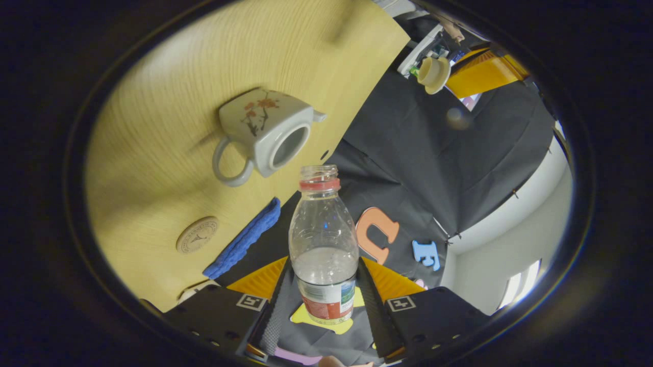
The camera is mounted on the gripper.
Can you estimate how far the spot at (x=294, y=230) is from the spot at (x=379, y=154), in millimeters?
about 1046 mm
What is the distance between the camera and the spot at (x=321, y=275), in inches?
about 4.4 in
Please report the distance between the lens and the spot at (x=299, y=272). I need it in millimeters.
about 116 mm
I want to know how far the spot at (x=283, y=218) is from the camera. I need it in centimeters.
about 67.9 cm
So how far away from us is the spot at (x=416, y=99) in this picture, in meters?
about 0.817 m
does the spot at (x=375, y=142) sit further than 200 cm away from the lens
no
